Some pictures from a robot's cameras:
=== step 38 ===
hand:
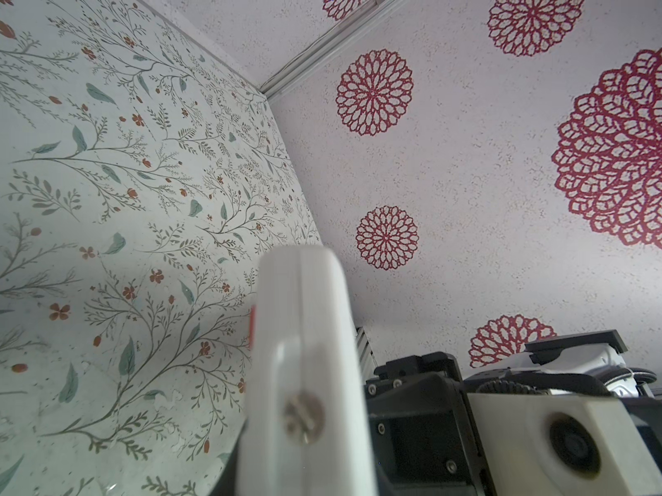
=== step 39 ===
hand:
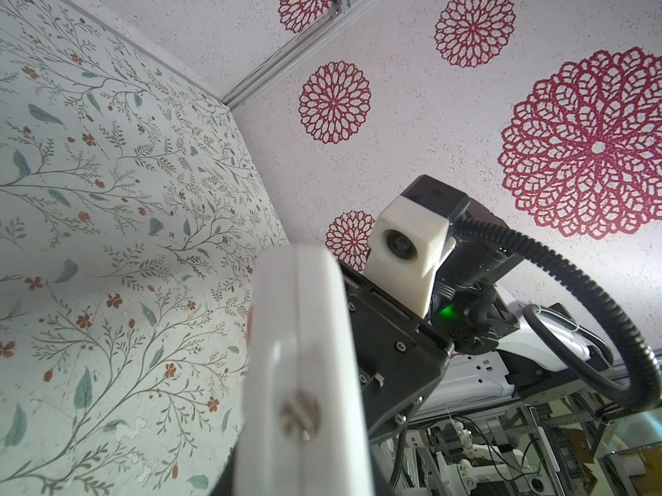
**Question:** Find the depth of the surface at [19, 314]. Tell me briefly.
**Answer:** Roughly 202mm from the viewpoint.

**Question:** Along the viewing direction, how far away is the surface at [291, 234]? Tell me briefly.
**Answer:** Maybe 868mm.

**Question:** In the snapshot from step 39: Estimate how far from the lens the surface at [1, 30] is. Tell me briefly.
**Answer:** The surface at [1, 30] sits about 273mm away.

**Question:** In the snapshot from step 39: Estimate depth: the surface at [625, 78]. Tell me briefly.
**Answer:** Its depth is about 650mm.

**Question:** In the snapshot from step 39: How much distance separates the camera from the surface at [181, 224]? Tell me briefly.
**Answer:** 419mm or so.

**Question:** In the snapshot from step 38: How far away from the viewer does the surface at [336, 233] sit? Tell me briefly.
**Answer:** The depth is 857mm.

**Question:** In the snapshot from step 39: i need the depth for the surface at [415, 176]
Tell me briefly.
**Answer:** Somewhere near 770mm.

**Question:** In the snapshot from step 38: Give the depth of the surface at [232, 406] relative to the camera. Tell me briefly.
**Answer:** Depth: 325mm.

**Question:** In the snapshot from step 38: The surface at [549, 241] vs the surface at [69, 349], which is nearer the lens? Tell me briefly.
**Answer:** The surface at [69, 349] sits closer.

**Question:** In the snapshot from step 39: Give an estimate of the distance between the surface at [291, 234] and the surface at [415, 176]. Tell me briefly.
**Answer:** approx 391mm

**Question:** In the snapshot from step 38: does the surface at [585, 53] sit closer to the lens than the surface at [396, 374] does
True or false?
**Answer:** False.

